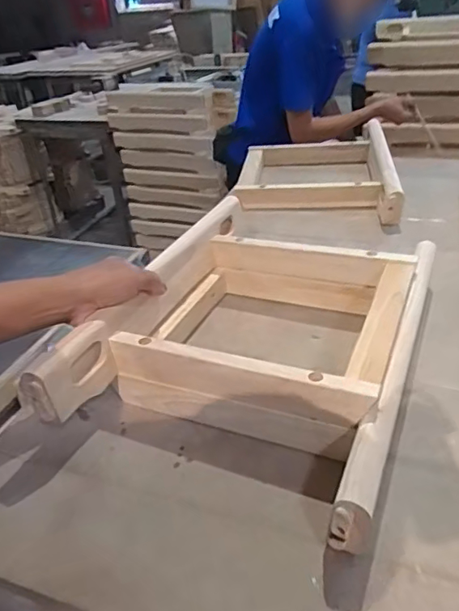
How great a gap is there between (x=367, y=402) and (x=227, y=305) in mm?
369

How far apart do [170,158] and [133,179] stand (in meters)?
0.251

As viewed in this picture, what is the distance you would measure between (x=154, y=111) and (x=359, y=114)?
3.564 ft

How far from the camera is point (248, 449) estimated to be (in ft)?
1.816

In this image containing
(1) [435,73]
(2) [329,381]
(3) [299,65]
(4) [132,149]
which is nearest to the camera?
(2) [329,381]

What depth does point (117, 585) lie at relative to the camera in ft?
1.428

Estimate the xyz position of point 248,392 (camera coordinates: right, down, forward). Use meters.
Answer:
(0.019, 0.088, 0.537)

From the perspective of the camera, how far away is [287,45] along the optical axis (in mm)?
1491

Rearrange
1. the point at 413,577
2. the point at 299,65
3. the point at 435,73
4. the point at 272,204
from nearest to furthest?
the point at 413,577, the point at 272,204, the point at 299,65, the point at 435,73

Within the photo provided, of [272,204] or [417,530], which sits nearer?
[417,530]

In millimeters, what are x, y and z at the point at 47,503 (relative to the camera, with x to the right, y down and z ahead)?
(-175, 190, 509)

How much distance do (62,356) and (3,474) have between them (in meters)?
0.135

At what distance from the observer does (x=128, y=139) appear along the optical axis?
7.857 feet

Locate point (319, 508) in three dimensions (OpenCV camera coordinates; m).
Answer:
(0.082, 0.185, 0.486)

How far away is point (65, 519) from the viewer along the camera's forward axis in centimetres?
49.0

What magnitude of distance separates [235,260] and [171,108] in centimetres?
165.8

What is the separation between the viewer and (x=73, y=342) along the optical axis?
544 mm

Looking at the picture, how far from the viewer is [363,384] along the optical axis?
0.490 meters

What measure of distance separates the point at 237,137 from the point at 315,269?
3.455 feet

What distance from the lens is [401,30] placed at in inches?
74.97

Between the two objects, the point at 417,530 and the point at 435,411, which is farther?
the point at 435,411

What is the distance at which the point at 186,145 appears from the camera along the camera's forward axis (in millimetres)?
2322
